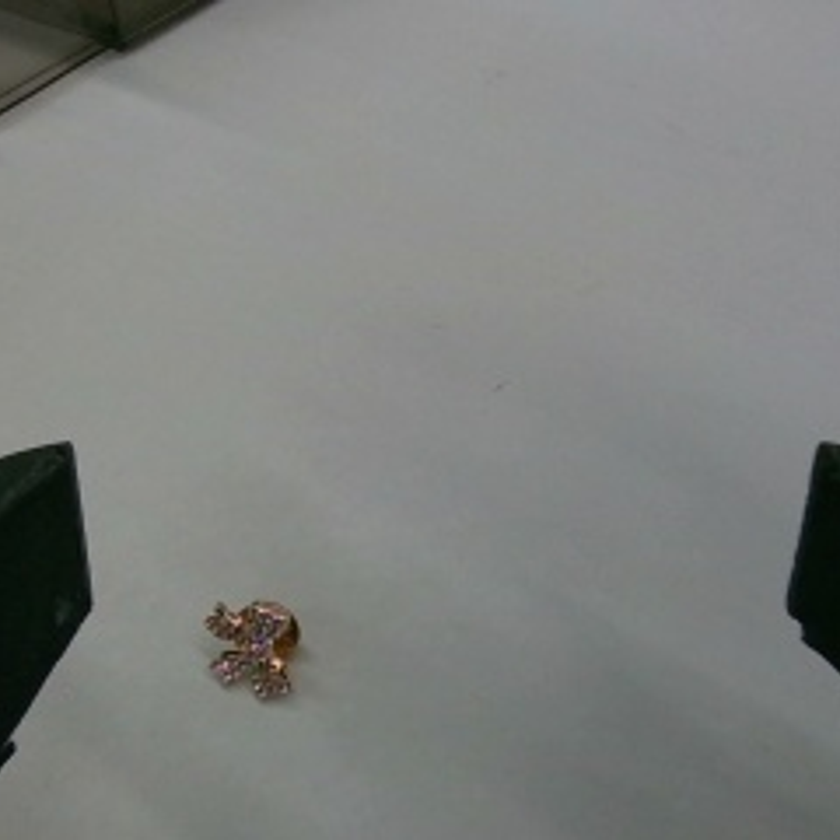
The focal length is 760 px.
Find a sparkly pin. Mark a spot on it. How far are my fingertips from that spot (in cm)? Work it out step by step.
Where the fingertips would meet: pixel (429, 463), depth ≈ 11.2 cm
Sparkly pin: pixel (260, 628), depth ≈ 12.6 cm
Ahead = object depth - fingertip depth = 12.6 - 11.2 = 1.4 cm
Right of the fingertips ≈ -2.7 cm
Down from the fingertips ≈ 2.8 cm
Distance = sqrt(ahead^2 + right^2 + down^2) = sqrt(1.4^2 + (-2.7)^2 + 2.8^2) = 4.1 cm
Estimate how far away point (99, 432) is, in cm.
15.8
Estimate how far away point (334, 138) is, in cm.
22.1
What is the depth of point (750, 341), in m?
0.168
